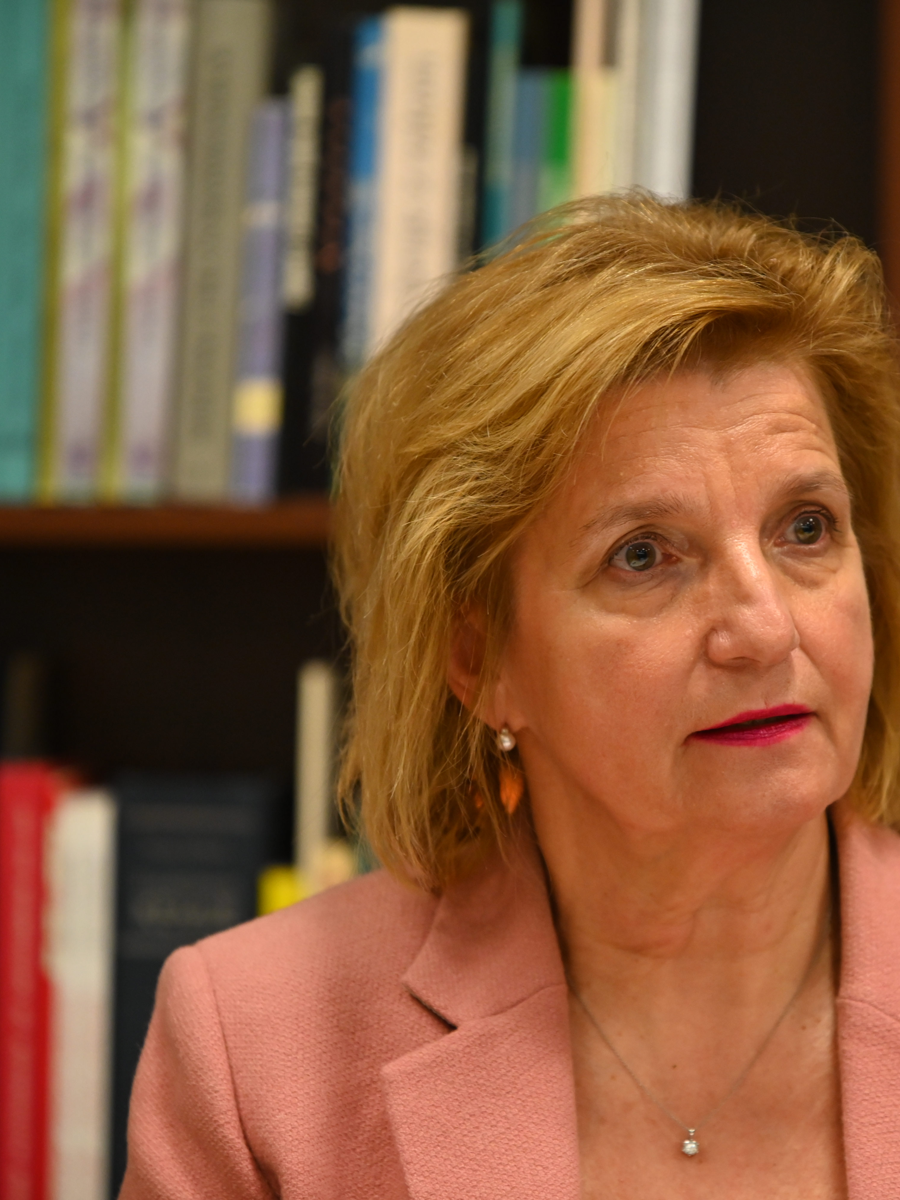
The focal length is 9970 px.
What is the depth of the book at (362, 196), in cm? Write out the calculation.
Edge pixels: (369, 18), (355, 373)
True size ~ 18.5 cm
Size in pixels = sqrt((369 - 355)**2 + (373 - 18)**2) = 355 px
Depth = focal length * true size / size in pixels = 9970 * 18.5 / 355 = 519.6 cm
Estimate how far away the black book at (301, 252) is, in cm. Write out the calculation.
Edge pixels: (304, 65), (291, 491)
True size ~ 21.7 cm
Size in pixels = sqrt((304 - 291)**2 + (491 - 65)**2) = 426 px
Depth = focal length * true size / size in pixels = 9970 * 21.7 / 426 = 507.9 cm
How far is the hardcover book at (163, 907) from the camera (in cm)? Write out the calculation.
Edge pixels: (125, 776), (117, 1194)
True size ~ 21.7 cm
Size in pixels = sqrt((125 - 117)**2 + (1194 - 776)**2) = 418 px
Depth = focal length * true size / size in pixels = 9970 * 21.7 / 418 = 517.6 cm
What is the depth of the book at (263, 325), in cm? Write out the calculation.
Edge pixels: (265, 101), (252, 503)
True size ~ 20.9 cm
Size in pixels = sqrt((265 - 252)**2 + (503 - 101)**2) = 402 px
Depth = focal length * true size / size in pixels = 9970 * 20.9 / 402 = 518.3 cm
